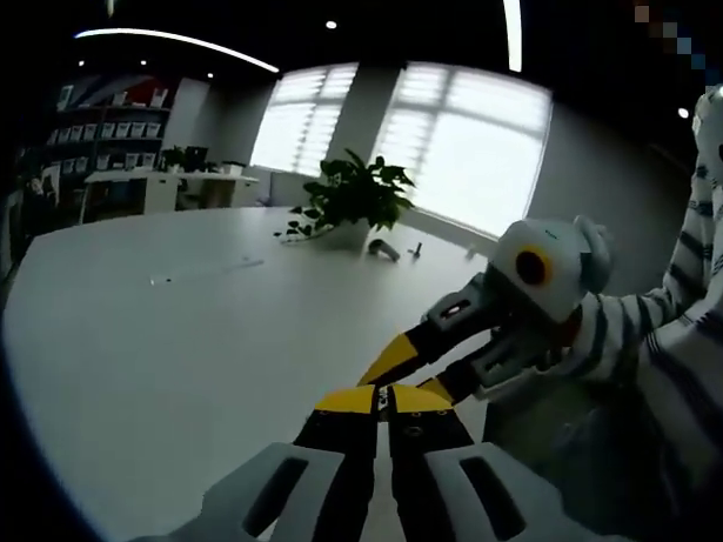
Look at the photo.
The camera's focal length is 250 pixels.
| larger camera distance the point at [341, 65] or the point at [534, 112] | point at [341, 65] |
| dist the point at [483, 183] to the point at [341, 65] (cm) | 261 |
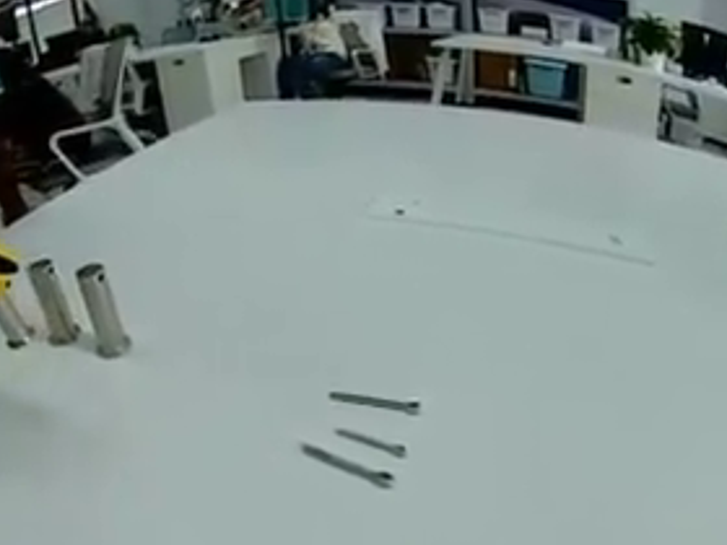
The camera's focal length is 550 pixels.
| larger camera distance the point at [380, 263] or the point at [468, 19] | point at [468, 19] |
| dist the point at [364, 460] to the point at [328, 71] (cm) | 387 |
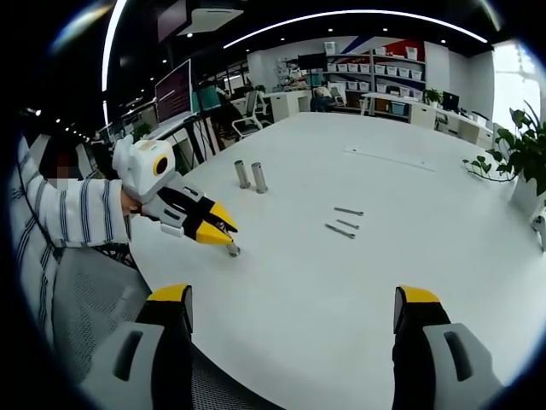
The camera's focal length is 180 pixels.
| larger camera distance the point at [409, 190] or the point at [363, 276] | point at [409, 190] |
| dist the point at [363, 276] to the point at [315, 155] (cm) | 38 |
